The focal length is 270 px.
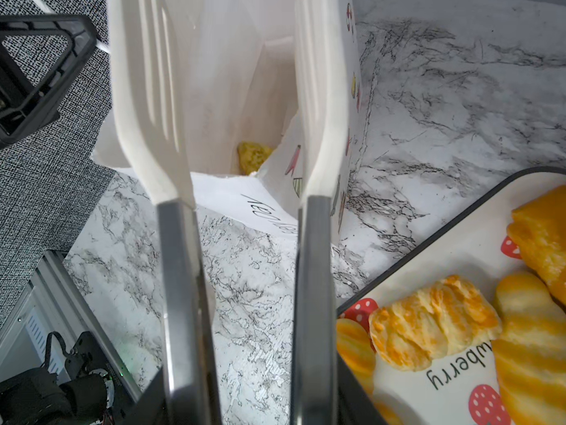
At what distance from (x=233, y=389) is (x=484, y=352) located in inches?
11.41

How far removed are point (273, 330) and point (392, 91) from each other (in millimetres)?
342

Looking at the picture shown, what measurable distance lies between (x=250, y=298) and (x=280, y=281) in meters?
0.050

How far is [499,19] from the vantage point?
0.356 metres

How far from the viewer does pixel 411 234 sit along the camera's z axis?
0.342 metres

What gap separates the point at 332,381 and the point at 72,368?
0.585m

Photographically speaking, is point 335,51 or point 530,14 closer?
point 335,51

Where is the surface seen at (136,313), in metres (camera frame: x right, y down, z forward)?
(-0.249, 0.158, 0.447)

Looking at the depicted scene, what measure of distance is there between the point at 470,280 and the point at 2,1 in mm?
690

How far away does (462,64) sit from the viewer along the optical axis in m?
0.359

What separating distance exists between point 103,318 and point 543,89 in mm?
695

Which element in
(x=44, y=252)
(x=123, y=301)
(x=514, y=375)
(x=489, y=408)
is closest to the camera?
(x=514, y=375)

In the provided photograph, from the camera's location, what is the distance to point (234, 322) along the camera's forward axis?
390 millimetres

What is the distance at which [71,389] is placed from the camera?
37.8cm

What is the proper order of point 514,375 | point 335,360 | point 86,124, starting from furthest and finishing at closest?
point 86,124
point 514,375
point 335,360

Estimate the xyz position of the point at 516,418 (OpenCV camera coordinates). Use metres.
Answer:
(0.201, 0.167, 0.271)

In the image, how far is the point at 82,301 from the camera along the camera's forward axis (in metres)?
0.493

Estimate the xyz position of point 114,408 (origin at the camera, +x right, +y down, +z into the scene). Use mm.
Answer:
(-261, 283, 415)

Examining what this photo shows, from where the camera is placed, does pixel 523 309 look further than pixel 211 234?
No

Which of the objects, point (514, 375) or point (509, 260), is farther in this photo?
point (509, 260)

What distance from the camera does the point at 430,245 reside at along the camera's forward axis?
1.065ft

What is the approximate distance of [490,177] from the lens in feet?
1.076

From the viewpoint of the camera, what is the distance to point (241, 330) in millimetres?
384
